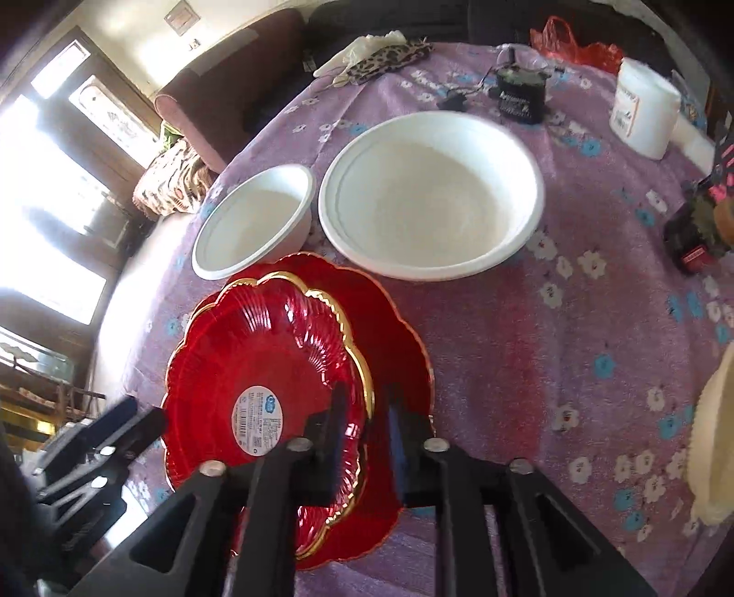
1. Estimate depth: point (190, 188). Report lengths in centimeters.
Approximately 131.2cm.
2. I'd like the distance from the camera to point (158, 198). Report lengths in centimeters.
Approximately 159.3cm.
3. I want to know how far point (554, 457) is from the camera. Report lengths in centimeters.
Approximately 12.7cm.
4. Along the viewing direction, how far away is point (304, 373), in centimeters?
Approximately 14.7cm.
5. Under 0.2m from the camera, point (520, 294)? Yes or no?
Yes.
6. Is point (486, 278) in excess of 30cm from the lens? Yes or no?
No.
